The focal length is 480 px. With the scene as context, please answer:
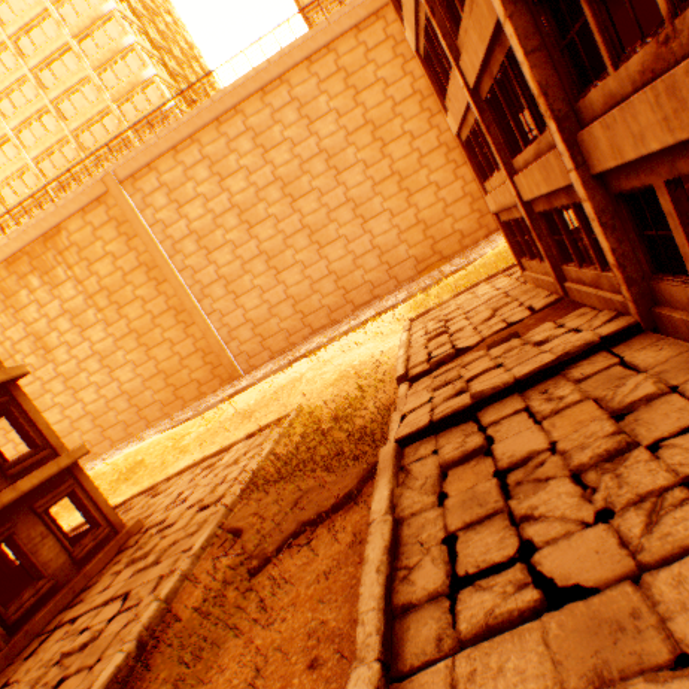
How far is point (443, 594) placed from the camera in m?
4.72

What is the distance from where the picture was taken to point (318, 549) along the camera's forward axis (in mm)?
8044

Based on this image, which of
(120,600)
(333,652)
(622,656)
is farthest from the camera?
(120,600)

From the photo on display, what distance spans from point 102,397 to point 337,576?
4233 cm

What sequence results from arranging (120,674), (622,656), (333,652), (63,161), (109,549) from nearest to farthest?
1. (622,656)
2. (333,652)
3. (120,674)
4. (109,549)
5. (63,161)

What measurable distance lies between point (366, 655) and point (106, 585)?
1142cm

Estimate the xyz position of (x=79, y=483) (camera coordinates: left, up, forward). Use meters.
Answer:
(8.39, -4.53, 16.18)

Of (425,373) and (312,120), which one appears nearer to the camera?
(425,373)

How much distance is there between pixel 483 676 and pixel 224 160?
39544mm

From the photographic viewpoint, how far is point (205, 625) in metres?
8.14

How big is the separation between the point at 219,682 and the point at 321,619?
63.2 inches

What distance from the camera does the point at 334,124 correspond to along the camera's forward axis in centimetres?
3632

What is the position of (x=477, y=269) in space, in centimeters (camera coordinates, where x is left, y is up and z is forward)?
(-732, 404, 2537)

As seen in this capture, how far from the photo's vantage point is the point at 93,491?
53.6 feet

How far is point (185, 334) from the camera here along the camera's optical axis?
41.5 metres

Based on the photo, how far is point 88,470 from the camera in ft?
118

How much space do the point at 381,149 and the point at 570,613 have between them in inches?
1439

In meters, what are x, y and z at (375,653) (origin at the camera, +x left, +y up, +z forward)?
(-0.30, -2.89, 4.31)

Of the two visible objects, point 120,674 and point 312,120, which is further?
point 312,120

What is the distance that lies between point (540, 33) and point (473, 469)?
6547mm

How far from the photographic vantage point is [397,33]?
34466mm

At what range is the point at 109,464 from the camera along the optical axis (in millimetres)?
30752
